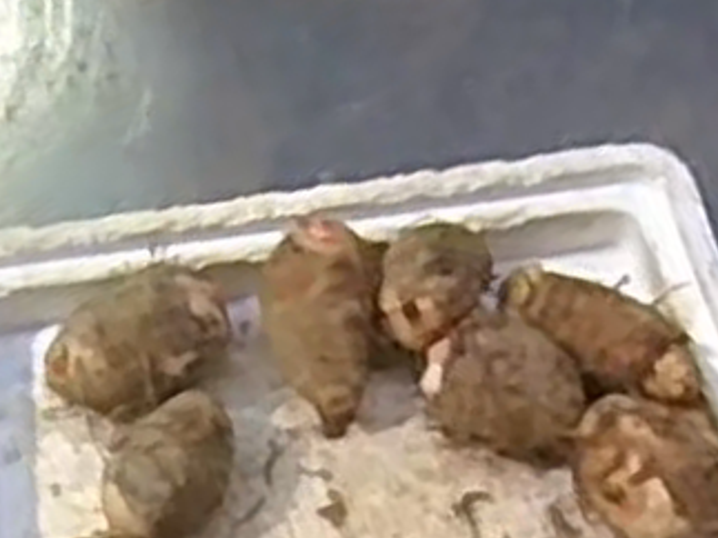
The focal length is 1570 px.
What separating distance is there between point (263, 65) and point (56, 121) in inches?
3.90

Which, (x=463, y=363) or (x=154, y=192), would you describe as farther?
(x=154, y=192)

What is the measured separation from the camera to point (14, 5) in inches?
28.53

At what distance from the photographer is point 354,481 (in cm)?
56.8

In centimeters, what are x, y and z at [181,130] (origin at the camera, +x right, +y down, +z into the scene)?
(-7.8, -6.1, 68.9)

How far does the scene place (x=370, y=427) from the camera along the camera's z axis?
0.582 metres

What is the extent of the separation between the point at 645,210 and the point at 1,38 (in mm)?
304

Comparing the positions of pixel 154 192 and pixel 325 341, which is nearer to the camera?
pixel 325 341

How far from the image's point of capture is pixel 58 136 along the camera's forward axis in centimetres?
68.0

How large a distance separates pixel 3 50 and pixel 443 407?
11.31 inches

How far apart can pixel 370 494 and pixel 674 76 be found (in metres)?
0.255

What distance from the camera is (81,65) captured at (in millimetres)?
706

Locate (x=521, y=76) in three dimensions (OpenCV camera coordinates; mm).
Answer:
(71, -85, 707)

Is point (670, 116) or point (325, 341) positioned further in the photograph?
point (670, 116)

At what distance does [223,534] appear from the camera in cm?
55.5

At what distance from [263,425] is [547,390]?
0.105 metres

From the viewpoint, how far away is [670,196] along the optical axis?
60.4cm

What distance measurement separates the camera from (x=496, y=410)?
0.547 m

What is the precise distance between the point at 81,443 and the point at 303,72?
22.4 cm

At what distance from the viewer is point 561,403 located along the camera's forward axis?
55.1 centimetres

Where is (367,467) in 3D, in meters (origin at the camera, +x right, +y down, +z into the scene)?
(0.003, 0.071, 0.571)
